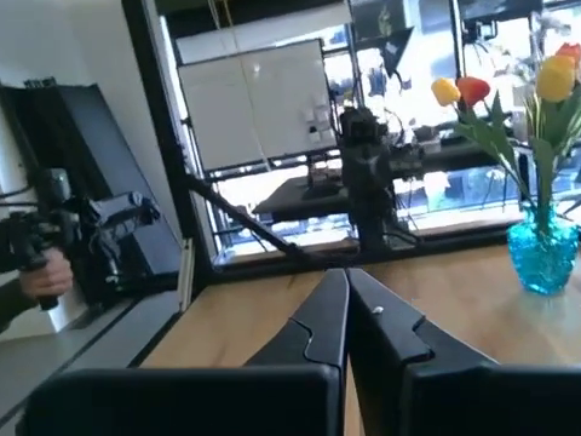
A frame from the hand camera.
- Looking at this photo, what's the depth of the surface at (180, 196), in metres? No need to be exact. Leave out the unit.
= 0.8
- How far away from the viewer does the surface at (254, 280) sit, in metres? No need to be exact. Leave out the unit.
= 0.8
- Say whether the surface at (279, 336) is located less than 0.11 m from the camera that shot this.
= yes
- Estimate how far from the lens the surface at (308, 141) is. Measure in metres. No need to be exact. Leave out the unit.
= 3.4
